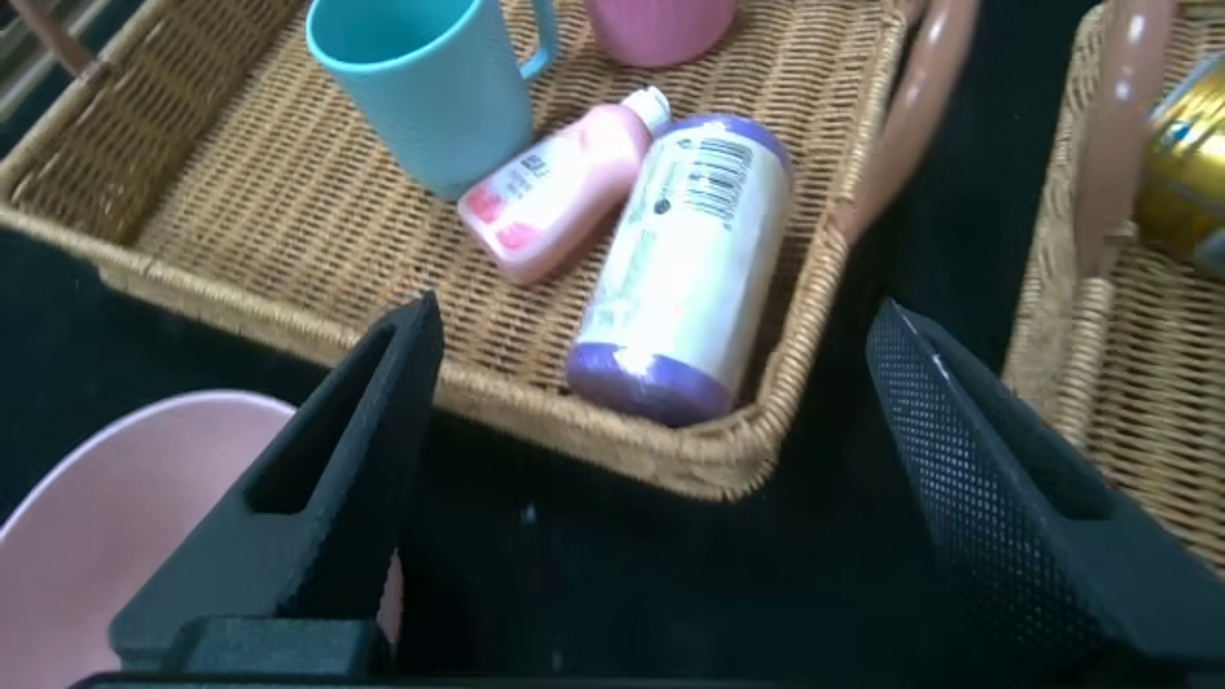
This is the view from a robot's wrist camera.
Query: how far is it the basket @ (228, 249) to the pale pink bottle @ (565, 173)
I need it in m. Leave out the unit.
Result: 0.204
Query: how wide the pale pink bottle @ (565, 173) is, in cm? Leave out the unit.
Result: 4.6
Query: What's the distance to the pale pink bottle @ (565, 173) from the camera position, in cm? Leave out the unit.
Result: 27.8
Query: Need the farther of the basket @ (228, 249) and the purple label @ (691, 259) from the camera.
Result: basket
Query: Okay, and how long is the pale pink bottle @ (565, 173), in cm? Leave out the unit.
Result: 9.1
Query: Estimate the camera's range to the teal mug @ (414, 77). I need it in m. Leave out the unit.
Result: 0.236
